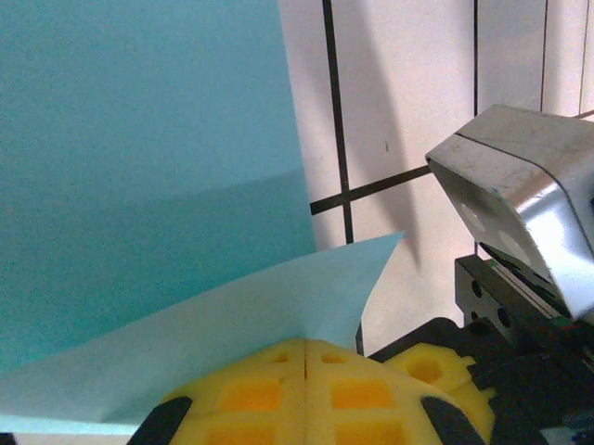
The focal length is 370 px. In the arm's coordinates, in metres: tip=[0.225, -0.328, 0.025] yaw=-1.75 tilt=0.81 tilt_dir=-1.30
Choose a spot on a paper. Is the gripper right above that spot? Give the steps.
Paper: pixel (104, 384)
Spot straight below the gripper: (260, 337)
Gap right in the picture ≈ -0.044 m
Gap up in the picture ≈ 0.008 m (as if seen from straight overhead; perspective puts the point's pixel below the landing spot)
Picture right, in the arm's axes = (cos(yaw), sin(yaw)) = (cos(-1.75), sin(-1.75)) = (-0.178, -0.984)
Picture up, in the arm's axes = (-sin(yaw), cos(yaw)) = (0.984, -0.178)
Move = gap right × picture right + gap up × picture up = -0.044 × (-0.178, -0.984) + 0.008 × (0.984, -0.178) = (0.016, 0.042) m
Target = tip + move = (0.225, -0.328) + (0.016, 0.042) = (0.241, -0.286) m
Length of the move = √(0.016² + 0.042²) = 0.045 m
Lined up (within 0.02 m)? 0.045 ≥ 0.02, so no
